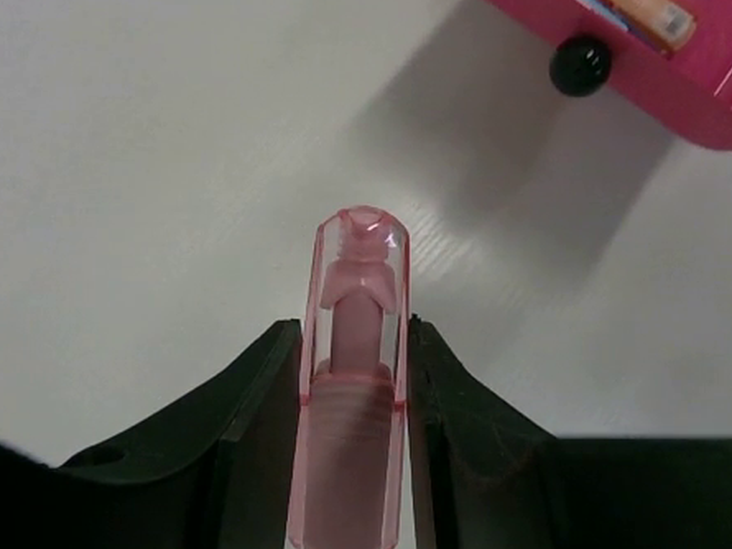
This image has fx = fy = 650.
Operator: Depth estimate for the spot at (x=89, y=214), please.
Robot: Depth: 38.1 cm.
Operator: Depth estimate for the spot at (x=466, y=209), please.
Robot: Depth: 41.5 cm.
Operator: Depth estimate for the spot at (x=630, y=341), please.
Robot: Depth: 41.0 cm.
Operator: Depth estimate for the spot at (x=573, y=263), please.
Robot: Depth: 41.7 cm.
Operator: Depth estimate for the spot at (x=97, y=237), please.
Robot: Depth: 37.9 cm.
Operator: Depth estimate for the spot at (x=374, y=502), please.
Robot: Depth: 14.6 cm.
